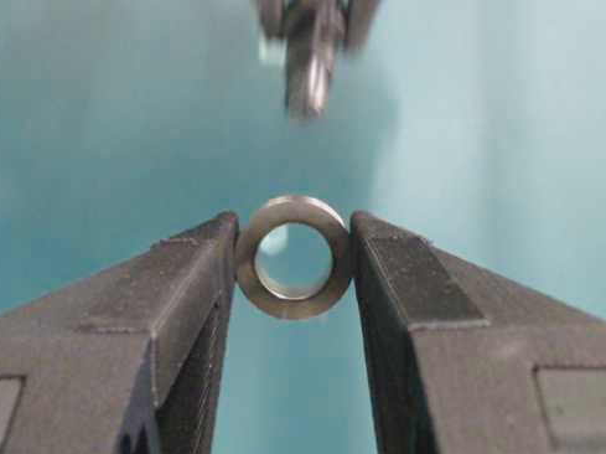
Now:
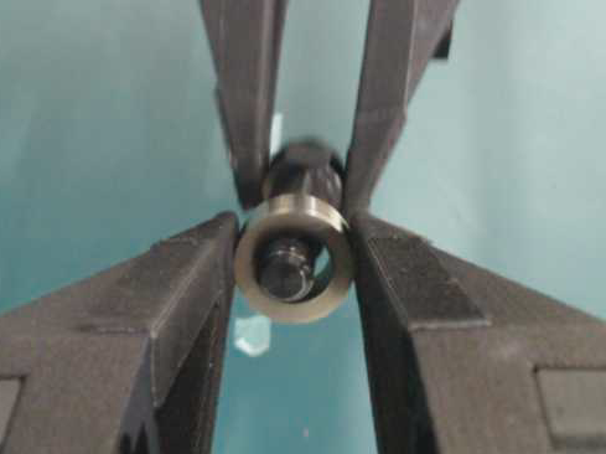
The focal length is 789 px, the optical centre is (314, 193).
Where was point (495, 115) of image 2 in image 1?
[495, 15]
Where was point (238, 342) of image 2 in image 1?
hidden
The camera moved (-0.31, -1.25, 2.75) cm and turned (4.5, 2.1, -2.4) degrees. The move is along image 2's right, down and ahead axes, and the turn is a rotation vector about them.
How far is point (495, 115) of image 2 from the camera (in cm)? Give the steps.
In image 1: (495, 15)
Lens distortion: small
Corrected for the turn = (495, 15) rotated by (-4.5, -2.1, 2.4) degrees = (468, 87)
Shift in y = 87 - 115 = -28 px
Pixels from centre = 87 - 193 = -106 px
Depth = (focal length * move down - pixels from centre * move ahead) / shift = (789 * (-1.25) - (-106) * 2.75) / (-28) = (-986.25 - (-291.5)) / (-28) = -694.75 / (-28) = 24.8 cm
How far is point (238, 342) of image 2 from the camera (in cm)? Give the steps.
In image 1: hidden, so can't triangulate
Depth by eye ≈ 19.8 cm
